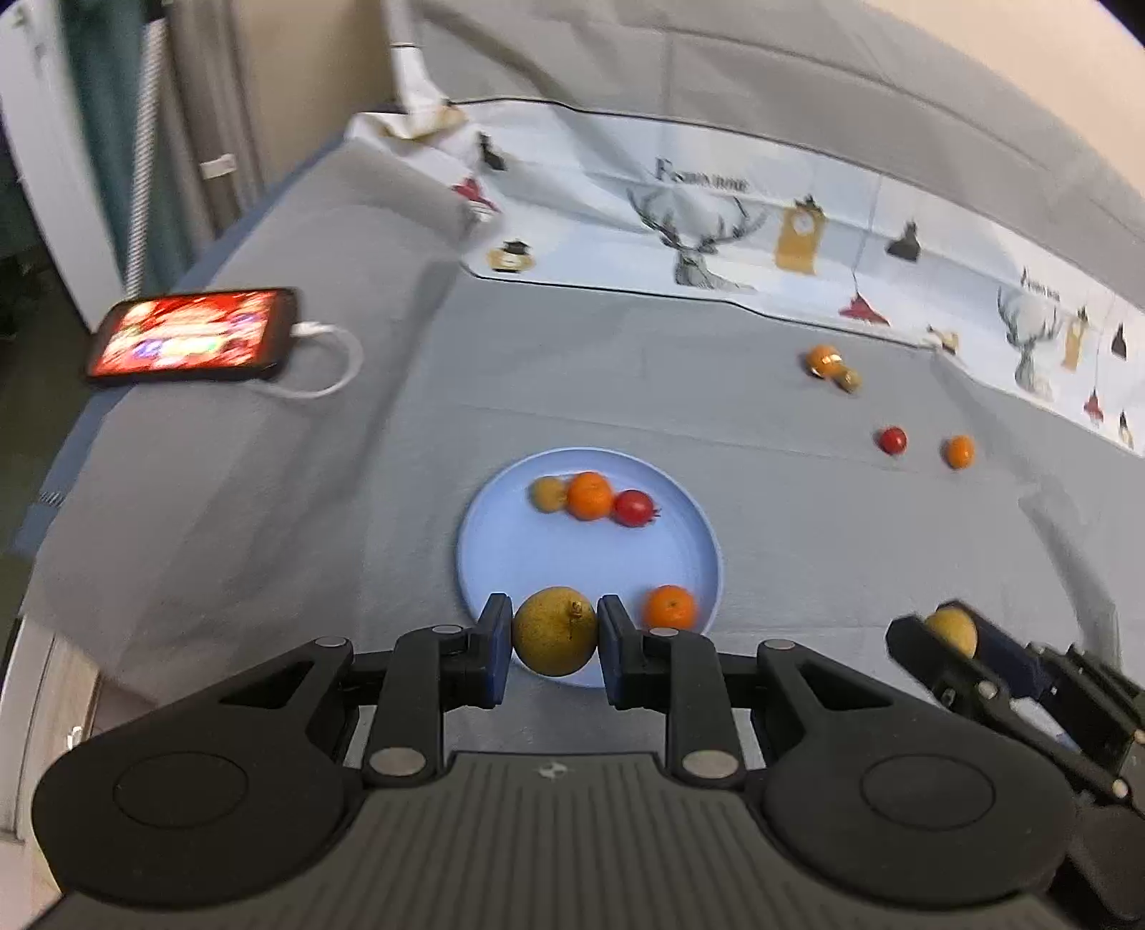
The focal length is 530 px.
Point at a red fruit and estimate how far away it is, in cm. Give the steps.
Pixel: (634, 506)
Edges: (613, 504), (658, 513)
Apparent size = √((658 − 613)² + (513 − 504)²) = 46 px
Actual size ≈ 3.6 cm
Distance from the camera = focal length × actual size ÷ apparent size = 530 × 3.6 ÷ 46 = 41.5 cm
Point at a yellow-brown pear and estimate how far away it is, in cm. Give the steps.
Pixel: (555, 632)
Edges: (555, 587), (555, 677)
Apparent size = 677 − 587 = 90 px
Actual size ≈ 2.3 cm
Distance from the camera = focal length × actual size ÷ apparent size = 530 × 2.3 ÷ 90 = 13.5 cm
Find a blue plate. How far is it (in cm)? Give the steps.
Pixel: (502, 566)
Edges: (460, 529), (717, 543)
Apparent size = √((717 − 460)² + (543 − 529)²) = 257 px
Actual size ≈ 19.8 cm
Distance from the camera = focal length × actual size ÷ apparent size = 530 × 19.8 ÷ 257 = 40.8 cm
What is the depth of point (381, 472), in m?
0.422
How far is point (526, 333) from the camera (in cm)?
54.7
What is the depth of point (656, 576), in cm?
40.0
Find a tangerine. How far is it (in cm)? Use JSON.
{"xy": [591, 496], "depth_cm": 41.1}
